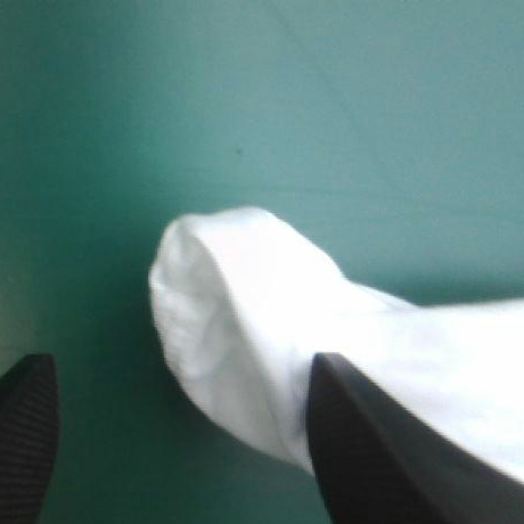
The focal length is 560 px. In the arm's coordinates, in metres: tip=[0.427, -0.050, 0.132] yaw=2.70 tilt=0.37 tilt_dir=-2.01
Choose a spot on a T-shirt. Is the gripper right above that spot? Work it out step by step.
T-shirt: pixel (243, 309)
Spot straight below the gripper: (187, 372)
Offset right in the picture ≈ 0.013 m
Offset up in the picture ≈ 0.017 m
Picture right, in the arm's axes = (cos(yaw), sin(yaw)) = (cos(2.70), sin(2.70)) = (-0.904, 0.427)
Picture up, in the arm's axes = (-sin(yaw), cos(yaw)) = (-0.427, -0.904)
Move = offset right × picture right + offset up × picture up = 0.013 × (-0.904, 0.427) + 0.017 × (-0.427, -0.904) = (-0.019, -0.010) m
Target = tip + move = (0.427, -0.050) + (-0.019, -0.010) = (0.408, -0.060) m
Length of the move = √((-0.019)² + (-0.010)²) = 0.021 m
Lined up (within 0.02 m)? 0.021 ≥ 0.02, so no
